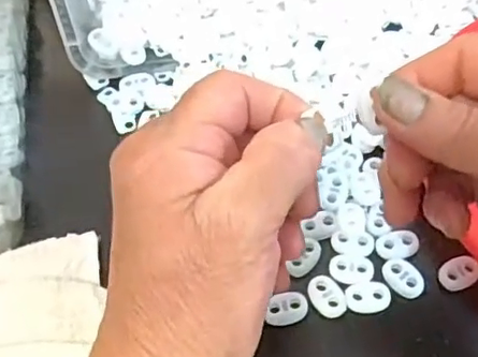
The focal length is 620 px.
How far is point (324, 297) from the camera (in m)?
0.307
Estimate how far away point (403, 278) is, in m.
0.312
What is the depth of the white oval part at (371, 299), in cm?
30.9
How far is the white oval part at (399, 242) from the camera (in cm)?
32.4
